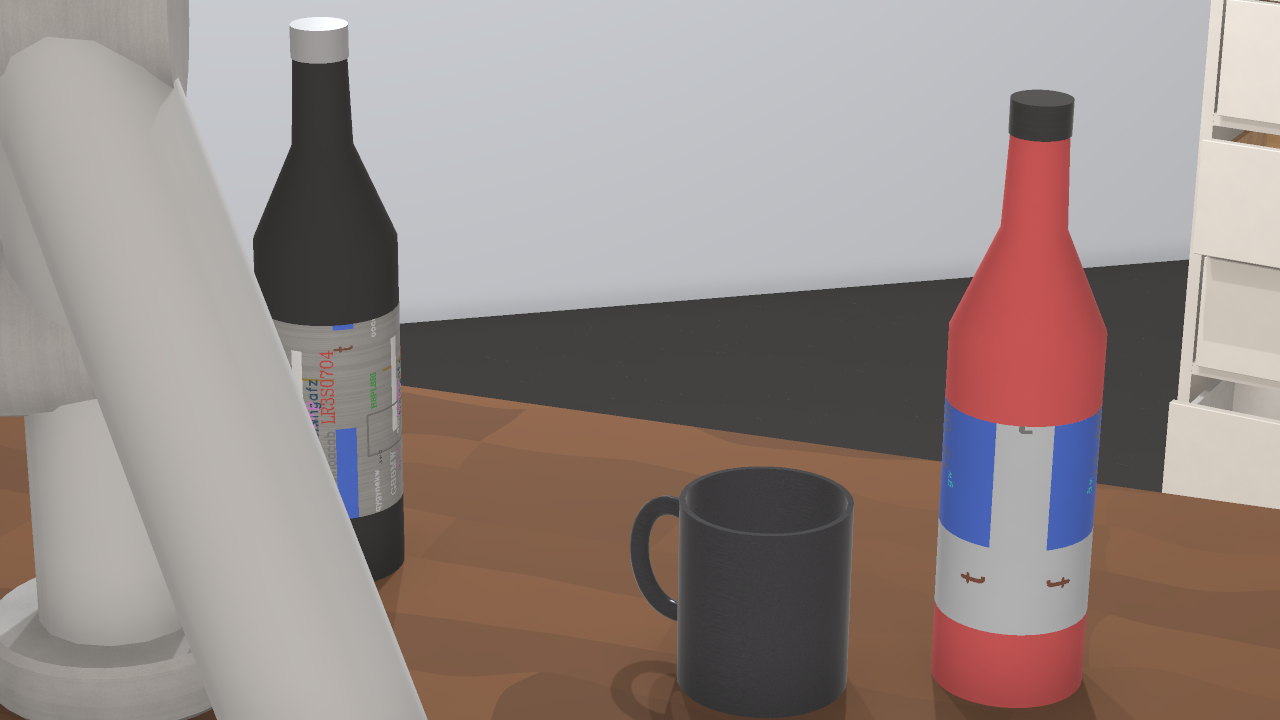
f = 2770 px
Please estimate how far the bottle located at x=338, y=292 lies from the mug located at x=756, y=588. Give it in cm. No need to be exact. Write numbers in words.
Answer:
Twenty-eight centimetres
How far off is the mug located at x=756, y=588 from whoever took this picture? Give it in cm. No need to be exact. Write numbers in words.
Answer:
One hundred thirty-three centimetres
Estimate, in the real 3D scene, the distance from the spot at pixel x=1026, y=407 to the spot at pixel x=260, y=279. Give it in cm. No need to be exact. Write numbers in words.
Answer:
Forty-one centimetres
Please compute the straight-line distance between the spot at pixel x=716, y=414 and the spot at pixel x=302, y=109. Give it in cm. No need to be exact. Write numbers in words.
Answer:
Two hundred seventy centimetres
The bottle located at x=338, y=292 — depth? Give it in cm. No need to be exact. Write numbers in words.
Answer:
One hundred forty-three centimetres
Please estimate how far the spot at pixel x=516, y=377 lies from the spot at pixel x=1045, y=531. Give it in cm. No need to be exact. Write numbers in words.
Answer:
Two hundred ninety-two centimetres
